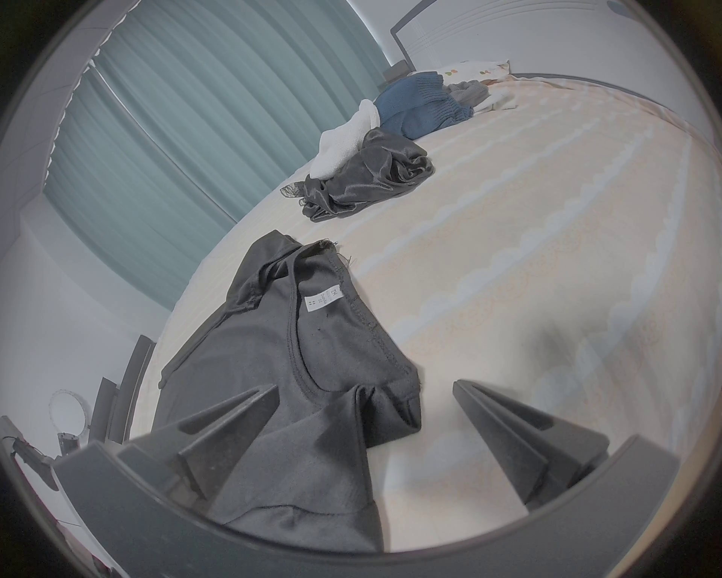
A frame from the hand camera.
Which is nearest the camera out of the spot at <459, 259> and the spot at <213, 362>?
The spot at <459, 259> is the nearer one.
Where along the depth axis is the spot at <356, 327>, counting from the camera? (in cm)
Looks like 14.4 cm.
Estimate depth: the spot at <306, 213>. (in cm)
I'd say 31.5 cm.
Tell me the distance from the viewpoint to the spot at <207, 306>. (in cm)
42.2 cm from the camera.
